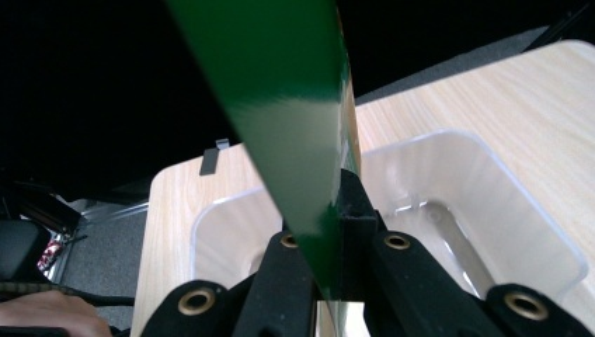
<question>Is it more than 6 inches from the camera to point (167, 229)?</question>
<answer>yes</answer>
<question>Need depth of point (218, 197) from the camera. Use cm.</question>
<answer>It's roughly 37.7 centimetres from the lens.</answer>
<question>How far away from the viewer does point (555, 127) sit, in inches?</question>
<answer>Roughly 12.9 inches.</answer>
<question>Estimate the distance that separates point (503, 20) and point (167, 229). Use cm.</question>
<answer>It comes to 102.7 centimetres.</answer>
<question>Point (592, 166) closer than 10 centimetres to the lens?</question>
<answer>no</answer>
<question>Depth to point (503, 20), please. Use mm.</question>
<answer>It's roughly 867 millimetres from the lens.</answer>
